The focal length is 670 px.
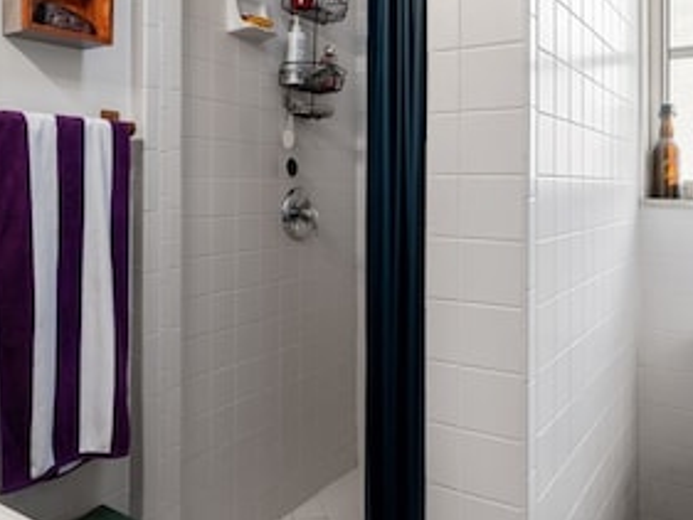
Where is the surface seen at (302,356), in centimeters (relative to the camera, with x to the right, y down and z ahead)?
(-16, 32, 231)

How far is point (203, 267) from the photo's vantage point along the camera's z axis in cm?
189

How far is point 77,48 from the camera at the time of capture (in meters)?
1.49

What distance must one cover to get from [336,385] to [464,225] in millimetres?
1435

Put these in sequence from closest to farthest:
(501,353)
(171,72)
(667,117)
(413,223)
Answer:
(501,353) → (413,223) → (171,72) → (667,117)

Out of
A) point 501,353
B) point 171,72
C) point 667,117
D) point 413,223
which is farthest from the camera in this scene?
point 667,117

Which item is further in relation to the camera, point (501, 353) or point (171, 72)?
point (171, 72)

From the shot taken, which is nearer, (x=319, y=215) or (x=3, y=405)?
(x=3, y=405)

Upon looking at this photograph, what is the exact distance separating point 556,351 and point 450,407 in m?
0.24

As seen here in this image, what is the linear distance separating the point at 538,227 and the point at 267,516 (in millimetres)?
1463

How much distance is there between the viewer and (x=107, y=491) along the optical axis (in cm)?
168

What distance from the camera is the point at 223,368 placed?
197 centimetres

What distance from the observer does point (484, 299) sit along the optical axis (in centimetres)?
118

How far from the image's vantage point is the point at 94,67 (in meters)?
1.54

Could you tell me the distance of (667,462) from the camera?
212 centimetres

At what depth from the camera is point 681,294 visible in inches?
81.1

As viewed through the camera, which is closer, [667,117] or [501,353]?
[501,353]

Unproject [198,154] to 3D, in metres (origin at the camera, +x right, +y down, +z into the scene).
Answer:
(-0.42, -0.30, 1.85)

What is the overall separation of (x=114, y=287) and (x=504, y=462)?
0.89 m

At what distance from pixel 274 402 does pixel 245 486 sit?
0.27 meters

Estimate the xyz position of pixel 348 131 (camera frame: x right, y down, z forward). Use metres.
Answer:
(0.00, -0.48, 2.48)

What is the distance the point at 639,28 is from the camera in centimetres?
206

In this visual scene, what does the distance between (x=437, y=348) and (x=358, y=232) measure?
1.36 meters
